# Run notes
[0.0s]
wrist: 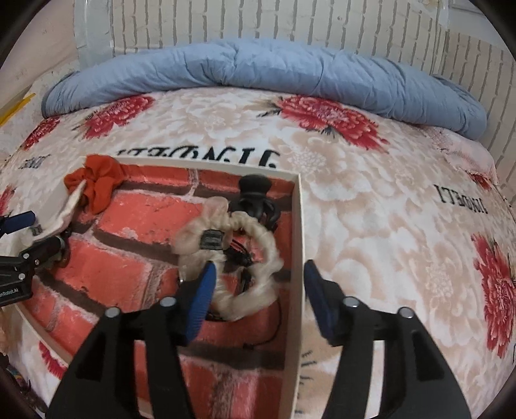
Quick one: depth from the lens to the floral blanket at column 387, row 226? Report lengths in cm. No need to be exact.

20cm

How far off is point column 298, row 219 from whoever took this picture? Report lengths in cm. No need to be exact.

18cm

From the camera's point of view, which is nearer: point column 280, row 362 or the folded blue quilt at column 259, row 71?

point column 280, row 362

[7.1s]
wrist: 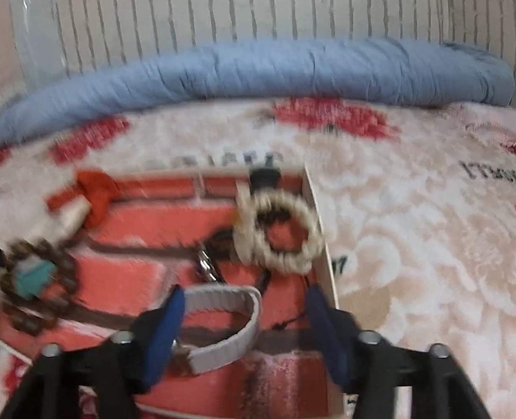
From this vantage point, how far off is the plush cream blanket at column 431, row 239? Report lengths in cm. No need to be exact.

21cm

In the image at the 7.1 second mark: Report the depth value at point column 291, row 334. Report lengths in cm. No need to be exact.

16cm

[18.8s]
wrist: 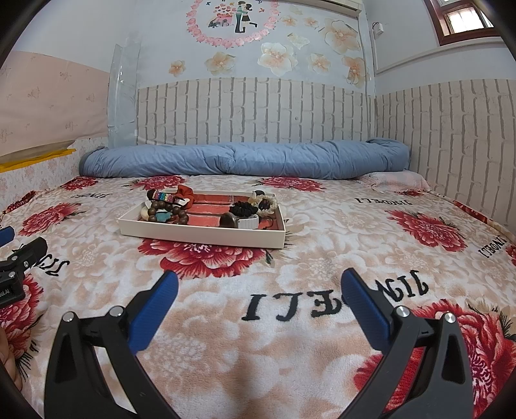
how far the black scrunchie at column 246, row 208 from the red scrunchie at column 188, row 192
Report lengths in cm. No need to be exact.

19cm

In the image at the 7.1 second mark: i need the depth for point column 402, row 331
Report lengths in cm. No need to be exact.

15cm

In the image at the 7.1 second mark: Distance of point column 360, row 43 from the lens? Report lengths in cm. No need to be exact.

60cm

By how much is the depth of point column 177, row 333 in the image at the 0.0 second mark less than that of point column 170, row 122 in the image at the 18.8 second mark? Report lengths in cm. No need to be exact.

116cm

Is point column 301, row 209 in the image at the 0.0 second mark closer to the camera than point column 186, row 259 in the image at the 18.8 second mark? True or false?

true

